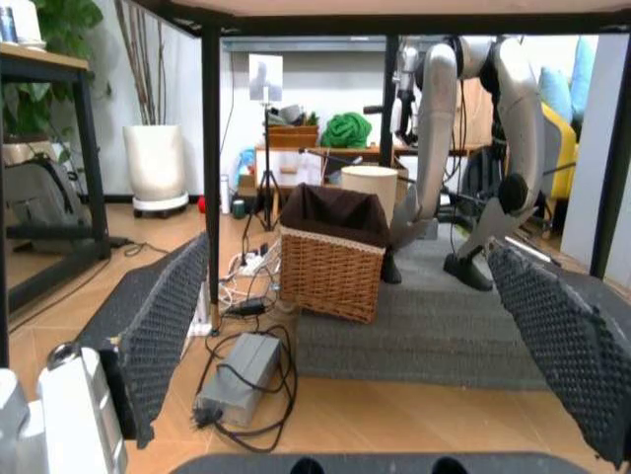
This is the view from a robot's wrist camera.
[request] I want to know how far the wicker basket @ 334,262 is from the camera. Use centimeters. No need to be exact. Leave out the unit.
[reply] 92
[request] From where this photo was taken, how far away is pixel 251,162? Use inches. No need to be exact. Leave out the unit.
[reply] 96
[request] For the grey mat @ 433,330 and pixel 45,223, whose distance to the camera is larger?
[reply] pixel 45,223
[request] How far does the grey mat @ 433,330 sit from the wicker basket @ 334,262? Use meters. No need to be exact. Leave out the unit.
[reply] 0.33
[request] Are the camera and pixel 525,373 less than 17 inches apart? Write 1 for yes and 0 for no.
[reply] 0
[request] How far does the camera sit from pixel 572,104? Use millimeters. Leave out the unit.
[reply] 2105
